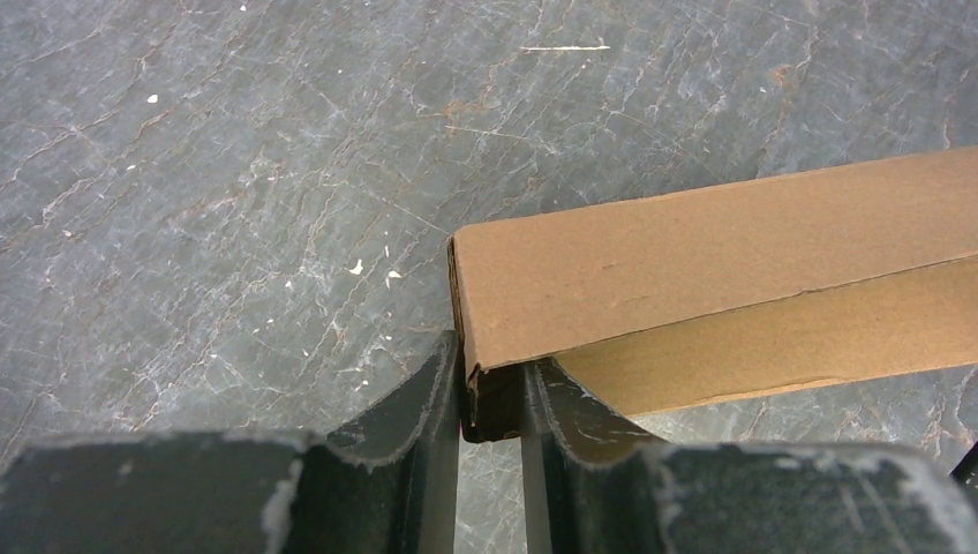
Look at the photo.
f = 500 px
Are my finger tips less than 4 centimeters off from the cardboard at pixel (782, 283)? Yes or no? No.
